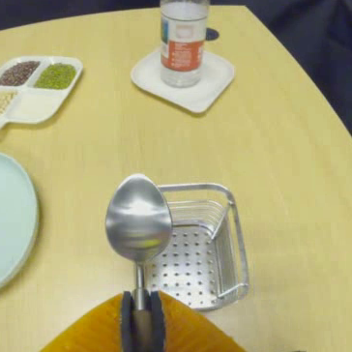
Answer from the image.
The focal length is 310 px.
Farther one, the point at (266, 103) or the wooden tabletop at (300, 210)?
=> Of the two, the point at (266, 103) and the wooden tabletop at (300, 210), the farther is the point at (266, 103).
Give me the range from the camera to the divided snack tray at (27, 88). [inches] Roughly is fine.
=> The distance between the lens and the divided snack tray at (27, 88) is 17 inches.
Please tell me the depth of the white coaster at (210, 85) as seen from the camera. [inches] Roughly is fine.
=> Measured from the camera, the white coaster at (210, 85) is 18 inches away.
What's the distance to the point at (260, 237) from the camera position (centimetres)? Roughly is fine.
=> Along the camera's viewing axis, the point at (260, 237) is 31 centimetres out.
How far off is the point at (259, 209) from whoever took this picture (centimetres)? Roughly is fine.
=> In camera coordinates, the point at (259, 209) has a depth of 33 centimetres.
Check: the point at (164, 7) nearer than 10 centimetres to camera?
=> no
